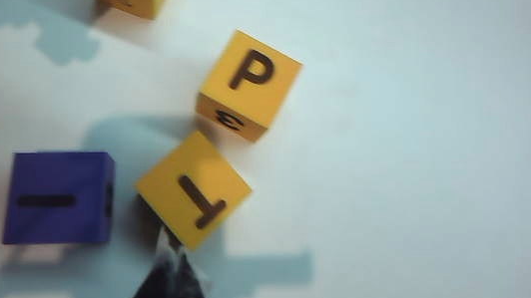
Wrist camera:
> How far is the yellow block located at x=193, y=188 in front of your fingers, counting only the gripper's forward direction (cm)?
13.1 cm
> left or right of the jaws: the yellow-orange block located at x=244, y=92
right
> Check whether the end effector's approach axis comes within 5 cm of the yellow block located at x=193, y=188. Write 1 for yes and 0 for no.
0
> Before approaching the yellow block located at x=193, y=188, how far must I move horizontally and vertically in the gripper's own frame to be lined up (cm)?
left 0.8 cm and down 10.5 cm
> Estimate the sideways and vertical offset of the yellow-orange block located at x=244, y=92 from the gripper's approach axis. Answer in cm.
right 2.2 cm and down 6.9 cm
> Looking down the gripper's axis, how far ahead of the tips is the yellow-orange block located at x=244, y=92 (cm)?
17.9 cm
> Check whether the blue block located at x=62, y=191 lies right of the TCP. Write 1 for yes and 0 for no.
0
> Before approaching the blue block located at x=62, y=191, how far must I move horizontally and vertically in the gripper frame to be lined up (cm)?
left 8.0 cm and down 10.1 cm
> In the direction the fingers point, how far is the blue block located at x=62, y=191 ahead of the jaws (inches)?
4.8 in
